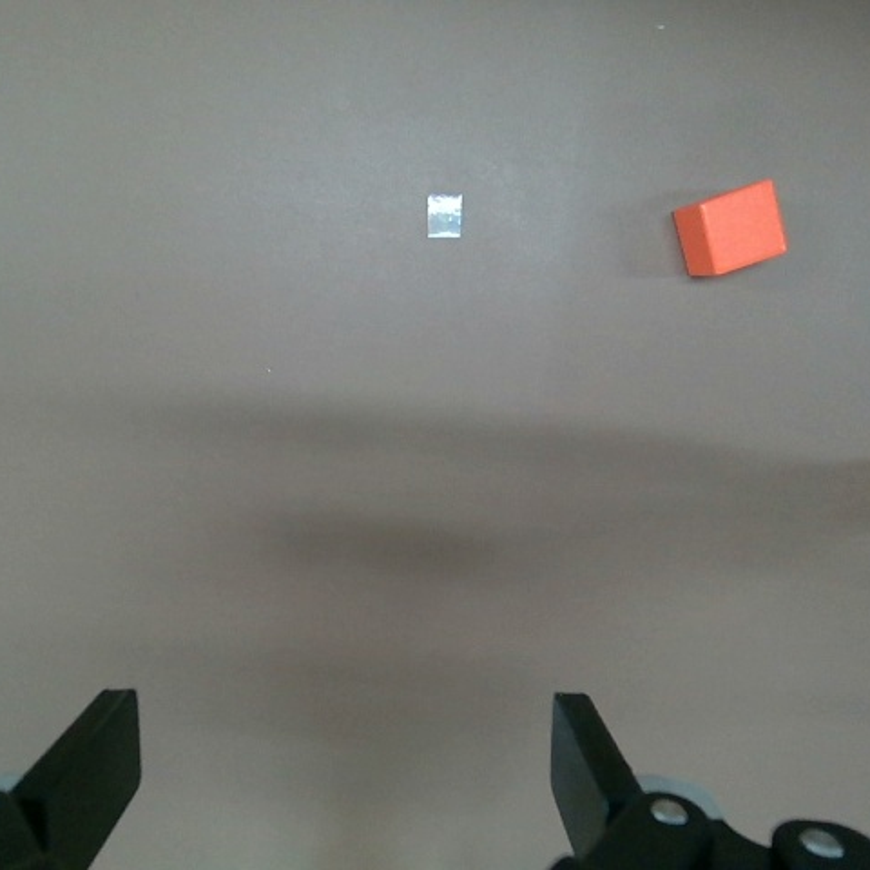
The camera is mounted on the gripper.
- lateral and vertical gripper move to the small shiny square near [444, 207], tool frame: right 1.9 inches, up 7.9 inches
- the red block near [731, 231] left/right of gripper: right
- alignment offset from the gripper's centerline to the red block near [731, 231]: right 9.2 inches, up 6.9 inches
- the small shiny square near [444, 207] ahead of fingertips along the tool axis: 14.1 inches
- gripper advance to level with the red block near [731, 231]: 12.3 inches
